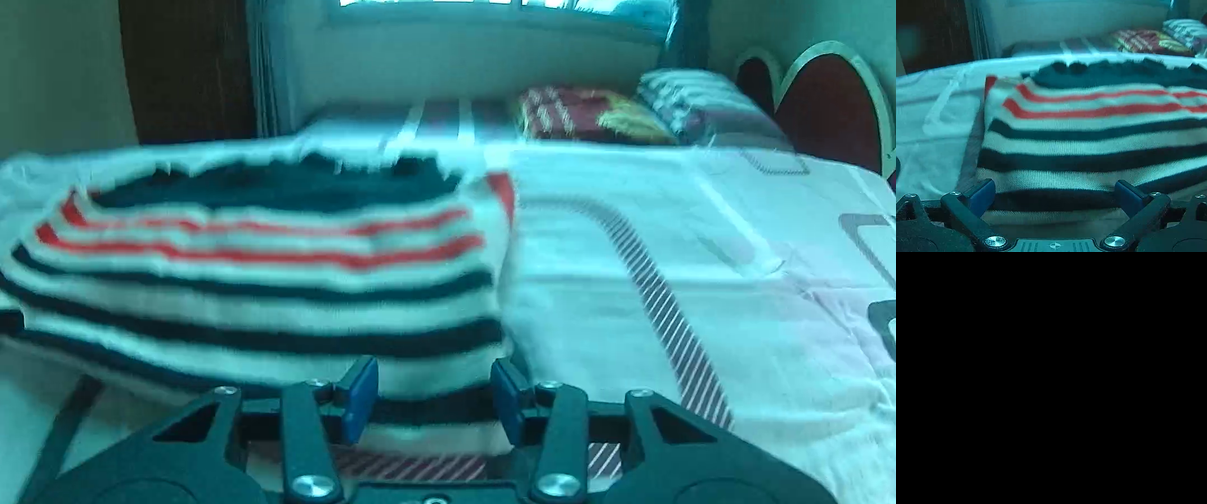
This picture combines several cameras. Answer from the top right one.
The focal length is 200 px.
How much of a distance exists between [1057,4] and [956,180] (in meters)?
1.750

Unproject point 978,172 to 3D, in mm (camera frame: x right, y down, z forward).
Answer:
(-62, 39, 161)

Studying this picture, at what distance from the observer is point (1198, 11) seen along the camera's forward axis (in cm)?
145.0

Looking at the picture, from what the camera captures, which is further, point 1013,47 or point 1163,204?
point 1013,47

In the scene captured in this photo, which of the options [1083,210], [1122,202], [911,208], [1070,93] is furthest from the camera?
[1070,93]

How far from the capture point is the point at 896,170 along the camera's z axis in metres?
0.185

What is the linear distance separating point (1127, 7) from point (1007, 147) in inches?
76.69

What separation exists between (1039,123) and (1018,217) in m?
0.102

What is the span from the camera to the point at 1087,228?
0.140 meters

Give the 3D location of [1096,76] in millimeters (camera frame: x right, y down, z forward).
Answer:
(71, -80, 311)

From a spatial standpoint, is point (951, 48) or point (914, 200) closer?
point (914, 200)

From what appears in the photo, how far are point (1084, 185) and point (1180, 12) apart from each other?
2.214 metres

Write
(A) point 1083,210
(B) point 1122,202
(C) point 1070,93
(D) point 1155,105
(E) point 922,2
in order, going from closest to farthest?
(B) point 1122,202 < (A) point 1083,210 < (D) point 1155,105 < (C) point 1070,93 < (E) point 922,2

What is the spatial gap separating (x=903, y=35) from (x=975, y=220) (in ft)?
6.957

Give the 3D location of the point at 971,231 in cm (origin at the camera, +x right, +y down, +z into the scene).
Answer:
(-3.1, 4.1, 6.7)

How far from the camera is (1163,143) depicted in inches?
6.79

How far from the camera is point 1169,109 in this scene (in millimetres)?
210

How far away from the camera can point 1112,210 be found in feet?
0.460

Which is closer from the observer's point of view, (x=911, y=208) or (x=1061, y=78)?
(x=911, y=208)

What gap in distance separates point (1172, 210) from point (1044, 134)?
0.135 metres

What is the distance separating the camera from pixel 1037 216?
0.137m

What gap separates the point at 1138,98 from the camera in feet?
0.759

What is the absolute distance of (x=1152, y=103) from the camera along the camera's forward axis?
0.223m
